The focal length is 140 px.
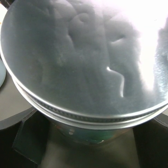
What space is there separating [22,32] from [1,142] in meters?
0.054

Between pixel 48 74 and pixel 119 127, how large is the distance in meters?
0.039

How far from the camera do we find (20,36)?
66 mm

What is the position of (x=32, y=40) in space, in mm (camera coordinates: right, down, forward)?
(-25, -20, 65)

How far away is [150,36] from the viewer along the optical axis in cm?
6.4

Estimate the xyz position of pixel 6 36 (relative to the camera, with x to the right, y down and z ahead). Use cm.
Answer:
(-3.6, -2.2, 6.5)

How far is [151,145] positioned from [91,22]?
8.6 cm

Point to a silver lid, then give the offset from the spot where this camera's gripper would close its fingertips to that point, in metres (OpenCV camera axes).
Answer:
(95, 56), offset (-0.002, -0.032, -0.088)

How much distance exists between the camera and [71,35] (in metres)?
0.067

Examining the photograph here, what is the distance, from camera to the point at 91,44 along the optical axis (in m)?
0.064

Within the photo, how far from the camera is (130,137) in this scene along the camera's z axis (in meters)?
0.119

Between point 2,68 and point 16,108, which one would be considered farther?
point 2,68

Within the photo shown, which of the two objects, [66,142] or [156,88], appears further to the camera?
[66,142]

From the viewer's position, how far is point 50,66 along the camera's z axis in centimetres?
6.0

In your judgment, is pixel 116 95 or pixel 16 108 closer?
pixel 116 95

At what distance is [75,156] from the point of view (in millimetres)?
114

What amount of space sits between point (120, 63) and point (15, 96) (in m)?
0.120

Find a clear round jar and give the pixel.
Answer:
(91,131)

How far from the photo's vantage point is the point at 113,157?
112 millimetres
